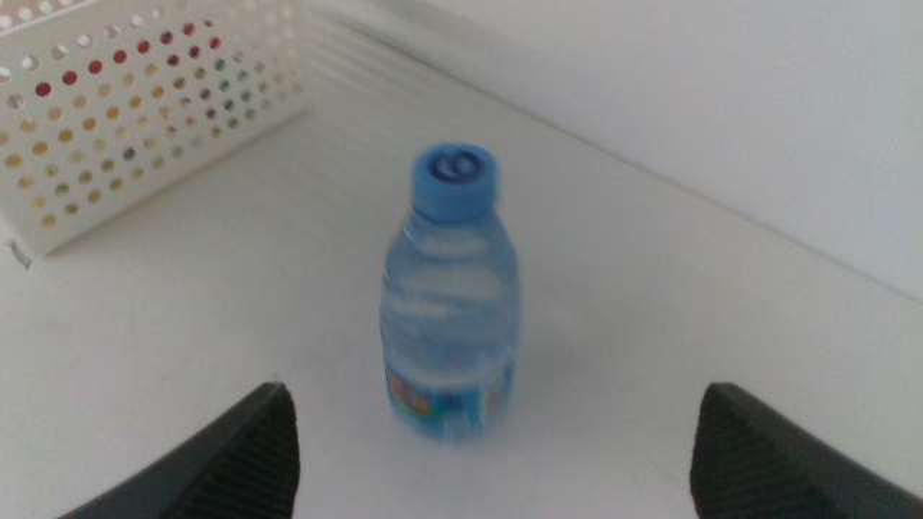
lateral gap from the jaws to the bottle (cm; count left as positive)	1.6
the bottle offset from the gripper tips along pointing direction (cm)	13.1
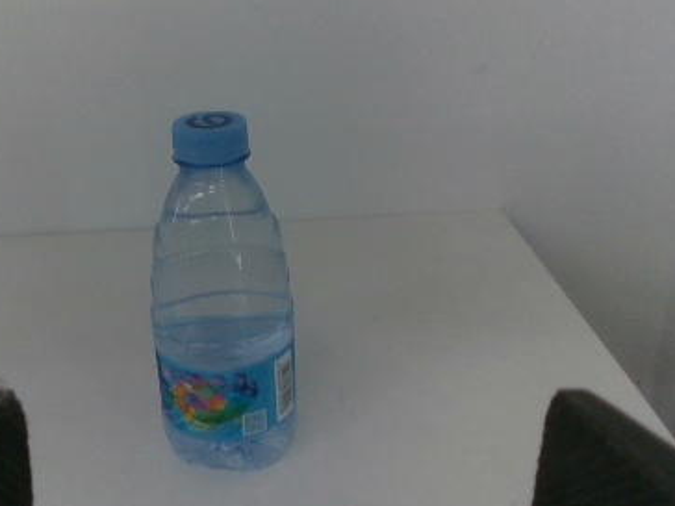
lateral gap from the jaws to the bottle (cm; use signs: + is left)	1.5
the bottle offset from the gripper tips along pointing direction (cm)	23.0
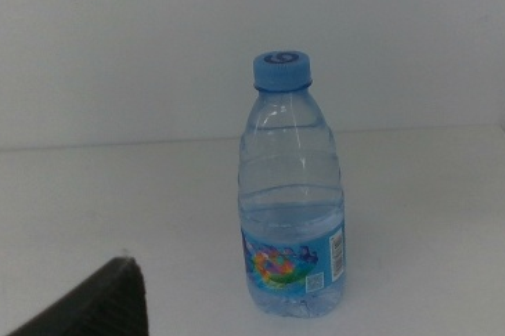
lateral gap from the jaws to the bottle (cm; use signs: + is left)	1.4
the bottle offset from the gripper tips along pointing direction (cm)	22.6
